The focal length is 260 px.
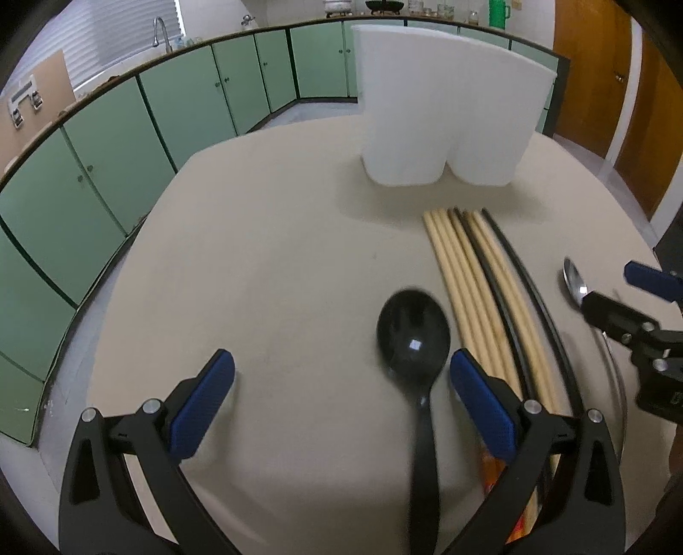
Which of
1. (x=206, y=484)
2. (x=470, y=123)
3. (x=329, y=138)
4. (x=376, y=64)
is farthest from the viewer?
(x=329, y=138)

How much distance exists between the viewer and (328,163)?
22.0 cm

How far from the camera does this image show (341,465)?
9.1cm

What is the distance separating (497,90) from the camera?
11.8 centimetres

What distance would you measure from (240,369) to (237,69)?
1830 millimetres

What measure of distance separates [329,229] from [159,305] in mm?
131

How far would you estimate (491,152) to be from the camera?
166 millimetres

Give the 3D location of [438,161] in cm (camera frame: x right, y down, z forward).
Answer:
(7.1, -8.9, 17.3)

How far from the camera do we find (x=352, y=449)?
96 millimetres

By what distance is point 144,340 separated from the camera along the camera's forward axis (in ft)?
0.43

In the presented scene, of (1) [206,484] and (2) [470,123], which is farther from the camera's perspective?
(2) [470,123]

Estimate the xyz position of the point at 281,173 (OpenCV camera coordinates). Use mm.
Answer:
(-56, -95, 218)

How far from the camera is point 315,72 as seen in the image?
1668mm

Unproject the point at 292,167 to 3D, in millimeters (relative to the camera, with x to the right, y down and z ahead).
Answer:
(-47, -102, 222)

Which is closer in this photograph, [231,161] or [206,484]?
[206,484]

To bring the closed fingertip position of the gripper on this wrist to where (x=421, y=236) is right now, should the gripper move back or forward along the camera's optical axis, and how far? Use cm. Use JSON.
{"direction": "forward", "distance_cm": 3.2}

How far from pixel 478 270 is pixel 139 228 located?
1434mm

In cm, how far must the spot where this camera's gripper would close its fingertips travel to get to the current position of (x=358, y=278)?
4.0

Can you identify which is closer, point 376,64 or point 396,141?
point 376,64

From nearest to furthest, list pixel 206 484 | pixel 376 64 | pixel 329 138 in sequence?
1. pixel 206 484
2. pixel 376 64
3. pixel 329 138

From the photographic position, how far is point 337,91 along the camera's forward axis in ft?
5.82

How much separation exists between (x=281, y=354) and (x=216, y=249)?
0.10 m

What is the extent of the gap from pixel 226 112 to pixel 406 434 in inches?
68.76

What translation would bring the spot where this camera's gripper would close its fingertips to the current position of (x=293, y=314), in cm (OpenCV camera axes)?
(-2.6, -1.6, 0.6)

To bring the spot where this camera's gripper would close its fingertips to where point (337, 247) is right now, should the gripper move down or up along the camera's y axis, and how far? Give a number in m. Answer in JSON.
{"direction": "up", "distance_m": 0.054}

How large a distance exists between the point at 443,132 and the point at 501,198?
0.260ft

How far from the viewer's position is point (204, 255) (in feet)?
0.56
